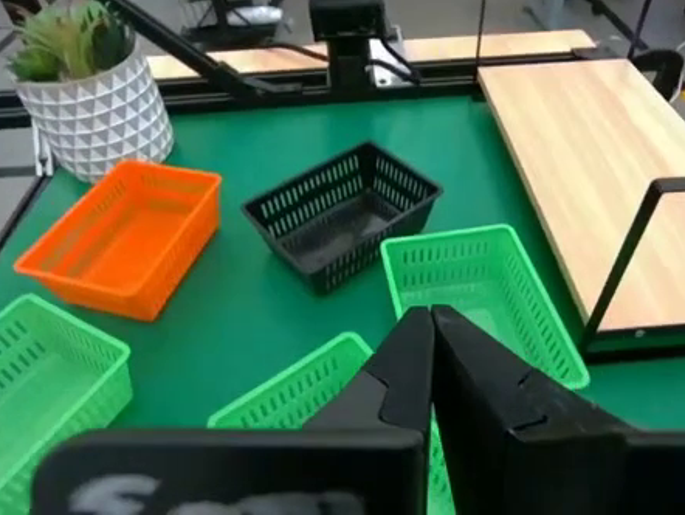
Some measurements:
[request] Which way should someone move the green basket at column 30, row 385 so it appears centred left-to-right in the photo, with the camera unchanged?
[reply] right
[request] In this photo, is the gripper on the left or the right side of the black basket at column 357, row 202?
[reply] right
[request] Up or down: which image direction moves the gripper away from the green basket at column 30, row 385?
[reply] up
[request] Going by the picture alone, is the black basket at column 357, row 202 up or down from the green basket at column 30, row 385? One word.
[reply] up
